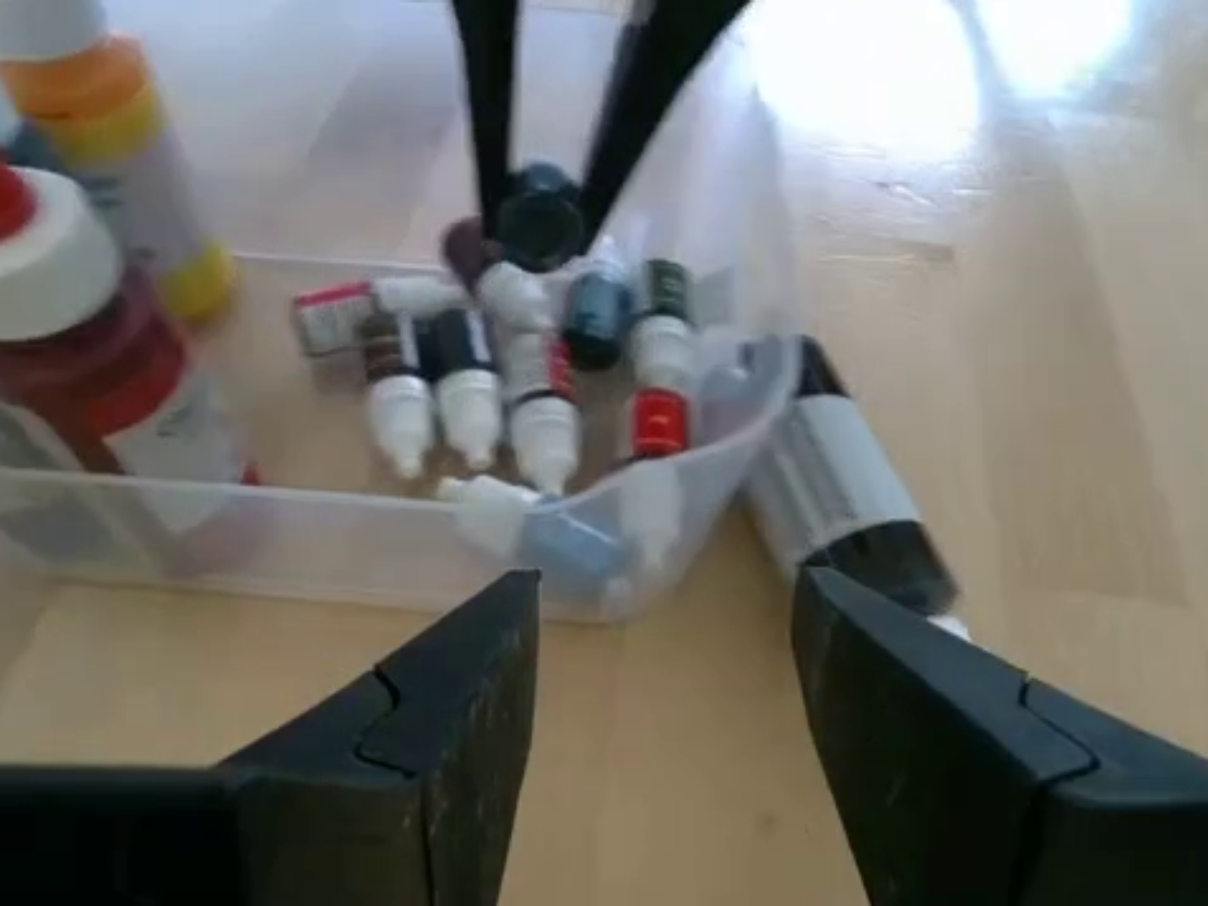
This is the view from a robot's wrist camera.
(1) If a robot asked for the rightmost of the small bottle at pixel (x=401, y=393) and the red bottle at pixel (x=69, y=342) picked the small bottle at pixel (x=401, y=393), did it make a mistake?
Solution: no
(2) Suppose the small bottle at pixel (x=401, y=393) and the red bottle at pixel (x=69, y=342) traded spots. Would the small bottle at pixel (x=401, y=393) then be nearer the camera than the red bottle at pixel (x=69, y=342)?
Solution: yes
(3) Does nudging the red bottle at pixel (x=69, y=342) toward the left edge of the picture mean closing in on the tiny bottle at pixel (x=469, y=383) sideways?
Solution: no
